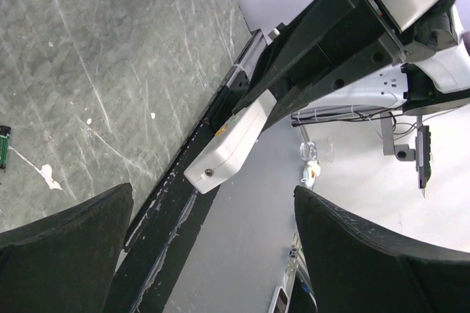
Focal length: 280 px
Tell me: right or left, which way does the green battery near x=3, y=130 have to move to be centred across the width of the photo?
right
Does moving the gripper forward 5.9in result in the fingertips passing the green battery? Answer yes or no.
Yes
